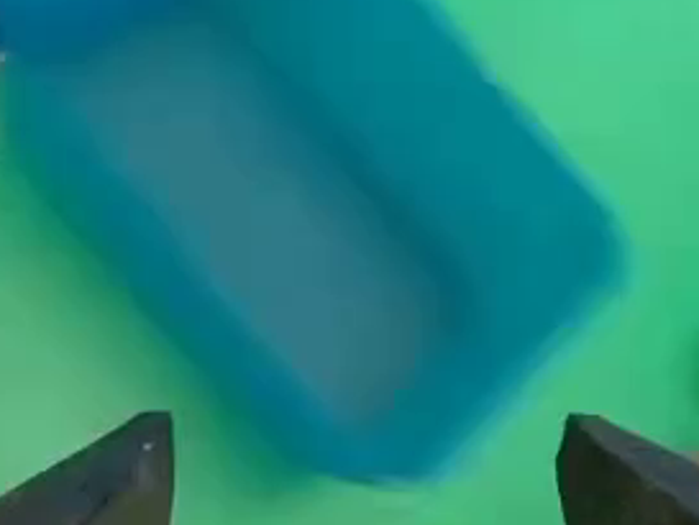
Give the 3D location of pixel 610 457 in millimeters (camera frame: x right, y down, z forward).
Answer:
(29, 22, 93)

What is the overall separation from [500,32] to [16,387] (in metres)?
0.27

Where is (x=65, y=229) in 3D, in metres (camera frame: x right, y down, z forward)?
(-0.097, -0.011, 0.276)

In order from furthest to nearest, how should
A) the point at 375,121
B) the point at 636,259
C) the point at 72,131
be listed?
the point at 636,259
the point at 375,121
the point at 72,131

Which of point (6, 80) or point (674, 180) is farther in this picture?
point (674, 180)

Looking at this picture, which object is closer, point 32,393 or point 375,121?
point 32,393

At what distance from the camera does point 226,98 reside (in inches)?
12.60

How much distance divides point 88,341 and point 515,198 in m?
0.16

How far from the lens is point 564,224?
0.951 ft

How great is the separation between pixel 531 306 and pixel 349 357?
6.7 centimetres

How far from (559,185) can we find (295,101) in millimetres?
109

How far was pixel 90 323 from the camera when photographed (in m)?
0.27

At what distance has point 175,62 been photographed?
316mm

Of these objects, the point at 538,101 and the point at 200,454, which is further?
the point at 538,101

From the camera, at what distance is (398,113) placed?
0.31 metres

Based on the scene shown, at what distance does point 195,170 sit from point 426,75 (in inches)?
3.52

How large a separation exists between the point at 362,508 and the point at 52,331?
12.1 cm

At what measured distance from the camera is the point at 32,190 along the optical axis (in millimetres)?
276

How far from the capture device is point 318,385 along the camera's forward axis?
295 millimetres

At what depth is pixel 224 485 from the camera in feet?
0.89

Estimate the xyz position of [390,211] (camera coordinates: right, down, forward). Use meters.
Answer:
(0.015, -0.020, 0.332)

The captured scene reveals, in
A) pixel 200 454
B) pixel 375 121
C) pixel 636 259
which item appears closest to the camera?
pixel 200 454

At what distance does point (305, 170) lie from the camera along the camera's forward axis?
1.062ft
